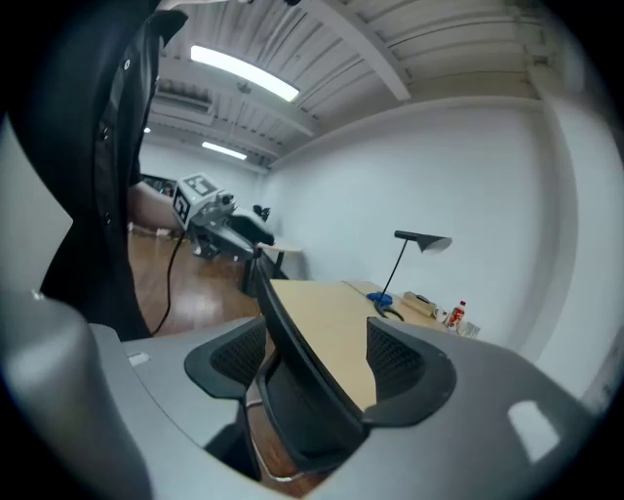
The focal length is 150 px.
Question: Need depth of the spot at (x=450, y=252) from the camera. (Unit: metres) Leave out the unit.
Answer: 0.84

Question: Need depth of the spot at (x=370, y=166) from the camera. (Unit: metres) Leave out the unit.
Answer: 1.47

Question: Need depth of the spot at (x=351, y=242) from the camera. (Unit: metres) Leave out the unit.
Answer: 1.59

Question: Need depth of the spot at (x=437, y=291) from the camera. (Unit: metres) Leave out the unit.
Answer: 0.88

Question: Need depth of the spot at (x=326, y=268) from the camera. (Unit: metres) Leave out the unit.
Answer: 1.86

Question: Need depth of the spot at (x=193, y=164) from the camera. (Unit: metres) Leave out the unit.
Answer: 3.45

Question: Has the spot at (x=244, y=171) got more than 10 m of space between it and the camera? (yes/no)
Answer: No.

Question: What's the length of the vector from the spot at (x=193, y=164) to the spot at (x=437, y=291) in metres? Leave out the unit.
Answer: 6.11

